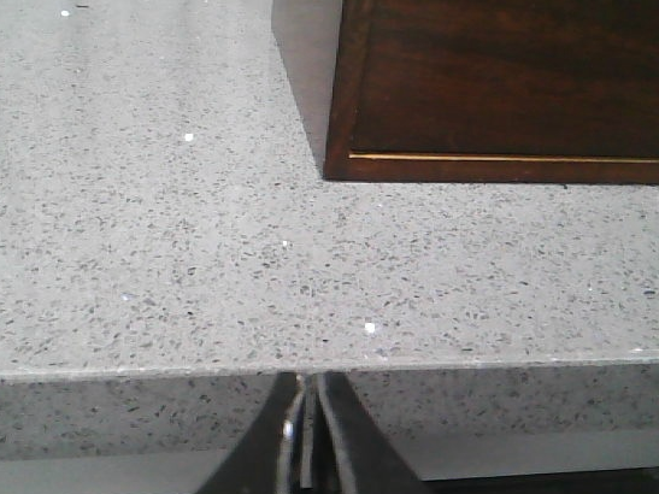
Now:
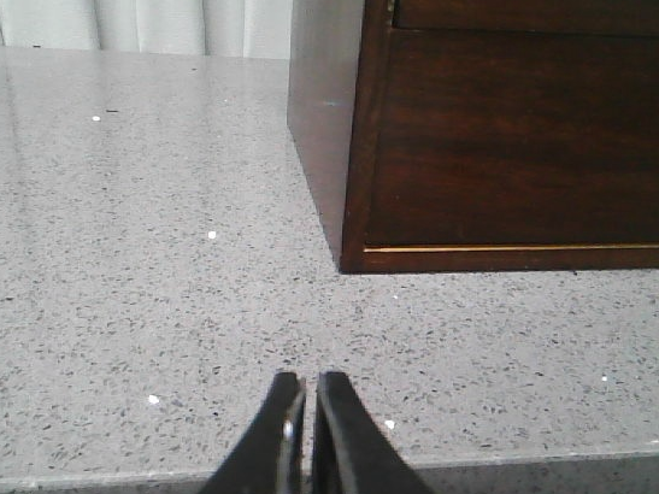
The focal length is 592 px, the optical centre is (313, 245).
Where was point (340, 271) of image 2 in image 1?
[323, 178]
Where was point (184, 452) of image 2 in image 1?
[157, 349]
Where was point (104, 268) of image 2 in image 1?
[72, 165]
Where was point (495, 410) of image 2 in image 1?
[478, 316]
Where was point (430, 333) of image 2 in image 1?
[415, 241]
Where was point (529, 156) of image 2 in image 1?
[529, 57]
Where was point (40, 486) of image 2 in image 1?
[2, 379]
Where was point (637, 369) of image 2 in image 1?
[623, 280]
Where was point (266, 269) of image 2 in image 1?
[246, 173]
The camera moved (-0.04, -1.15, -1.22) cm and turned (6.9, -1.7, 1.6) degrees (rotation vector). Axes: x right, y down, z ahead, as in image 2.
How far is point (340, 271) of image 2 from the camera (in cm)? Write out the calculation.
In image 1: (323, 178)
Lens distortion: small
Without the rotation = (323, 178) rotated by (-6.9, 1.7, -1.6) degrees = (340, 249)
Disparity in y = 249 - 271 = -22 px
Pixels from centre = 249 - 245 = 4 px
Depth = (focal length * move down - pixels from centre * move ahead) / disparity = (592 * (-1.15) - 4 * (-1.22)) / (-22) = (-680.8 - (-4.88)) / (-22) = -675.92 / (-22) = 30.7 cm
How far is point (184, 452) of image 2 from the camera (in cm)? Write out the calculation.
In image 1: (157, 349)
Lens distortion: small
Without the rotation = (157, 349) rotated by (-6.9, 1.7, -1.6) degrees = (175, 428)
Disparity in y = 428 - 452 = -24 px
Pixels from centre = 428 - 245 = 183 px
Depth = (focal length * move down - pixels from centre * move ahead) / disparity = (592 * (-1.15) - 183 * (-1.22)) / (-24) = (-680.8 - (-223.26)) / (-24) = -457.54 / (-24) = 19.1 cm
